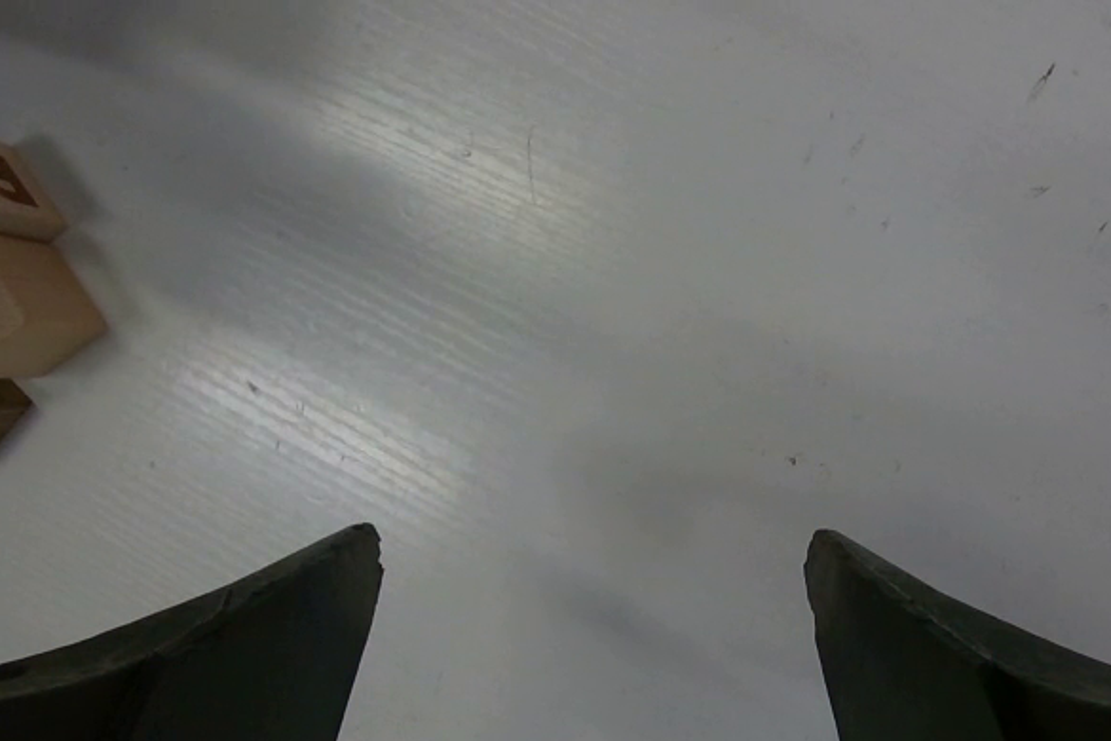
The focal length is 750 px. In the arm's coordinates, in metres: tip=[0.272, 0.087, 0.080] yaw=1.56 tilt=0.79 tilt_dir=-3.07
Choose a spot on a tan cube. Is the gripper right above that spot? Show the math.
Tan cube: at (25, 213)
Spot straight below the gripper: (623, 492)
Error right in the image ≈ -0.170 m
Error up in the image ≈ 0.081 m
Image right, in the arm's axes = (cos(yaw), sin(yaw)) = (cos(1.56), sin(1.56)) = (0.011, 1.000)
Image up, in the arm's axes = (-sin(yaw), cos(yaw)) = (-1.000, 0.011)
Move = error right · image right + error up · image up = -0.170 · (0.011, 1.000) + 0.081 · (-1.000, 0.011) = (-0.083, -0.169) m
Goal = tip + move = (0.272, 0.087) + (-0.083, -0.169) = (0.189, -0.082) m
Distance to move = √((-0.083)² + (-0.169)²) = 0.188 m
Lined up (within 0.02 m)? 0.188 ≥ 0.02, so no
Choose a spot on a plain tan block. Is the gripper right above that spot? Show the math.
Plain tan block: at (46, 318)
Spot straight below the gripper: (623, 492)
Error right in the image ≈ -0.159 m
Error up in the image ≈ 0.051 m
Image right, in the arm's axes = (cos(yaw), sin(yaw)) = (cos(1.56), sin(1.56)) = (0.011, 1.000)
Image up, in the arm's axes = (-sin(yaw), cos(yaw)) = (-1.000, 0.011)
Move = error right · image right + error up · image up = -0.159 · (0.011, 1.000) + 0.051 · (-1.000, 0.011) = (-0.053, -0.158) m
Goal = tip + move = (0.272, 0.087) + (-0.053, -0.158) = (0.219, -0.071) m
Distance to move = √((-0.053)² + (-0.158)²) = 0.167 m
Lined up (within 0.02 m)? 0.167 ≥ 0.02, so no
